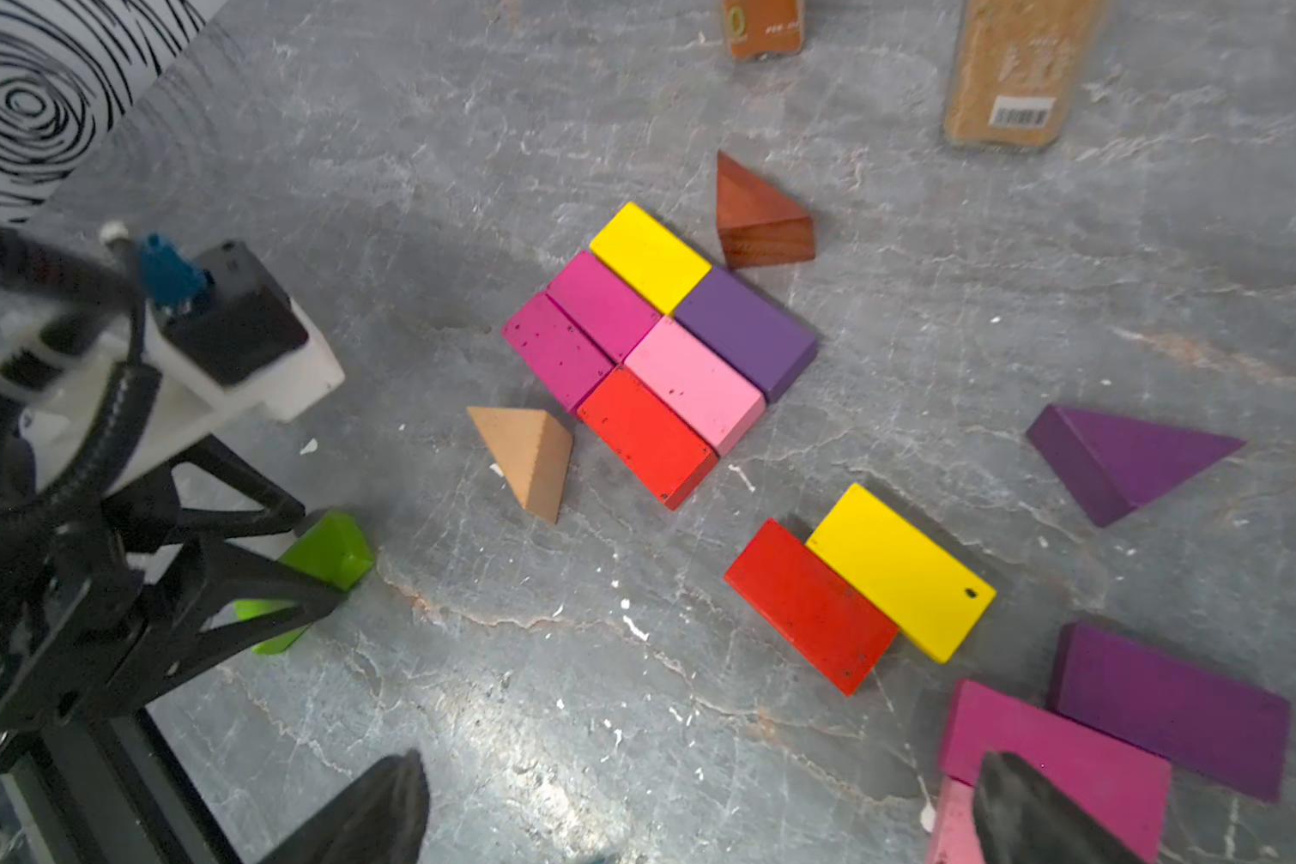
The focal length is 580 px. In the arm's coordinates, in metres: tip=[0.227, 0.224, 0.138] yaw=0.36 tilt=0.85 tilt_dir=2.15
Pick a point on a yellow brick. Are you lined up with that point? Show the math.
Yellow brick: pixel (875, 550)
Where the gripper would land, going straight down: (790, 729)
Offset right in the image ~ 0.036 m
Offset up in the image ~ 0.058 m
Image right, in the arm's axes = (cos(yaw), sin(yaw)) = (cos(0.36), sin(0.36)) = (0.936, 0.352)
Image up, in the arm's axes = (-sin(yaw), cos(yaw)) = (-0.352, 0.936)
Move = offset right * image right + offset up * image up = 0.036 * (0.936, 0.352) + 0.058 * (-0.352, 0.936) = (0.013, 0.067) m
Target = tip + move = (0.227, 0.224) + (0.013, 0.067) = (0.240, 0.291) m
Distance to move = sqrt(0.013**2 + 0.067**2) = 0.068 m
Lined up (within 0.02 m)? 0.068 >= 0.02, so no
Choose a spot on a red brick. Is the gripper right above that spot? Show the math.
Red brick: pixel (790, 586)
Where the gripper would land, going straight down: (790, 729)
Offset right in the image ~ 0.004 m
Offset up in the image ~ 0.047 m
Image right, in the arm's axes = (cos(yaw), sin(yaw)) = (cos(0.36), sin(0.36)) = (0.936, 0.352)
Image up, in the arm's axes = (-sin(yaw), cos(yaw)) = (-0.352, 0.936)
Move = offset right * image right + offset up * image up = 0.004 * (0.936, 0.352) + 0.047 * (-0.352, 0.936) = (-0.013, 0.045) m
Target = tip + move = (0.227, 0.224) + (-0.013, 0.045) = (0.214, 0.269) m
Distance to move = sqrt((-0.013)**2 + 0.045**2) = 0.047 m
Lined up (within 0.02 m)? 0.047 >= 0.02, so no
